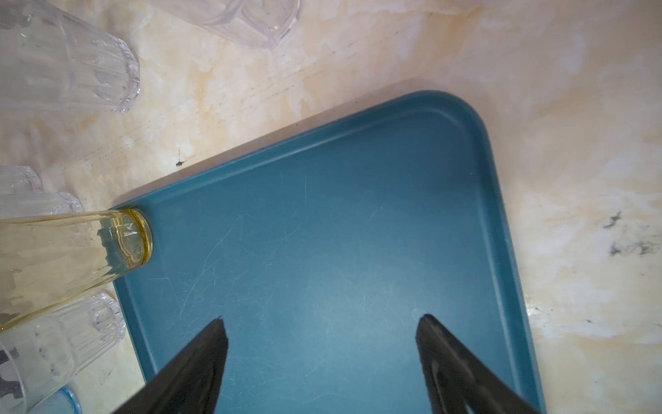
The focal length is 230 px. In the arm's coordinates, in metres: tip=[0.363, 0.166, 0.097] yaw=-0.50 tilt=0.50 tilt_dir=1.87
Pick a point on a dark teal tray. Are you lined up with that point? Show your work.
Dark teal tray: pixel (341, 233)
Where the gripper would land: (365, 259)
Error right in the image: about -0.019 m
Error up in the image: about 0.017 m
Image right, in the arm's axes = (cos(yaw), sin(yaw)) = (cos(-0.50), sin(-0.50)) = (0.878, -0.479)
Image up, in the arm's axes = (-sin(yaw), cos(yaw)) = (0.479, 0.878)
Move = error right * image right + error up * image up = -0.019 * (0.878, -0.479) + 0.017 * (0.479, 0.878) = (-0.009, 0.024) m
New position = tip + move = (0.363, 0.166) + (-0.009, 0.024) = (0.354, 0.190) m
Distance to move = sqrt((-0.009)^2 + 0.024^2) = 0.026 m
Lined up (within 0.02 m)? 0.026 >= 0.02, so no
